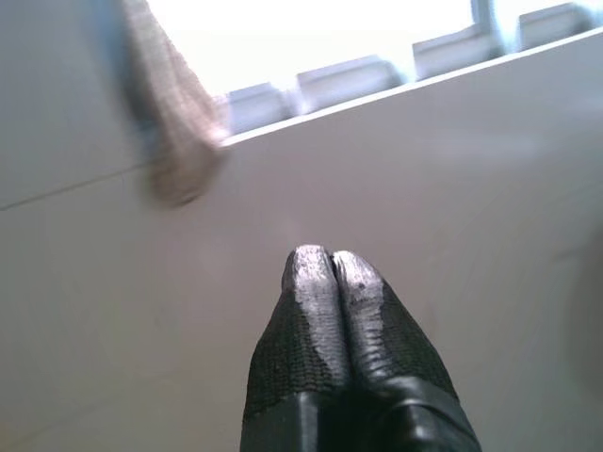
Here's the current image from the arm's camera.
So is the surface at column 353, row 55 further from the camera than 50 inches, would you say? Format: JSON
=> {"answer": false}
Answer this for the image: the surface at column 250, row 92 closer to the camera than the surface at column 314, row 352? Format: JSON
=> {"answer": false}
Can you tell me whether the surface at column 269, row 123 or the surface at column 387, row 337 is closer to the camera? Format: JSON
=> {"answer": "surface at column 387, row 337"}
Estimate how far from the lens the surface at column 75, row 54 is. In inches, please. Format: JSON
=> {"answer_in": 13.5}
Depth to the surface at column 133, row 121, please. In inches, please. Format: JSON
=> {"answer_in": 14.5}
What's the length of the vector from the surface at column 353, row 55 to the surface at column 269, row 123? In inches, please. Format: JSON
=> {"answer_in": 6.0}
